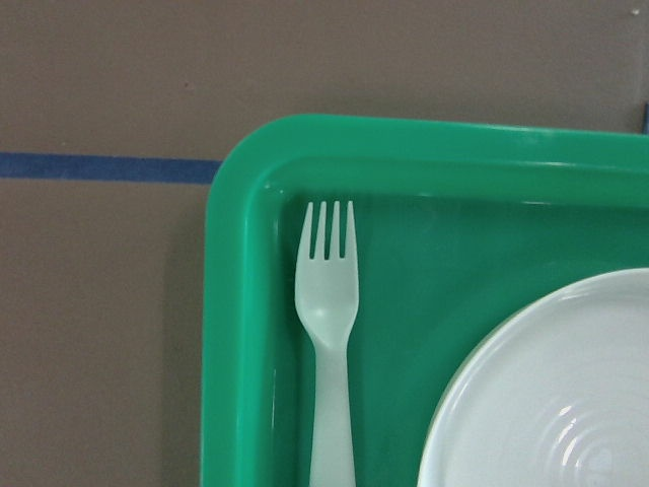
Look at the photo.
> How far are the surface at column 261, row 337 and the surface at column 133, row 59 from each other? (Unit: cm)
11.7
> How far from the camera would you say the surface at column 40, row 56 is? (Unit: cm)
17.8
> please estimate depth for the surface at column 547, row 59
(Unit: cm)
19.7
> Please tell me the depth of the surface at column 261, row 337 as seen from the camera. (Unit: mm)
177
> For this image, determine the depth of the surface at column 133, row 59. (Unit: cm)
18.1
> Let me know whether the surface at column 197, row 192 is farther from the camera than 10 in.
no
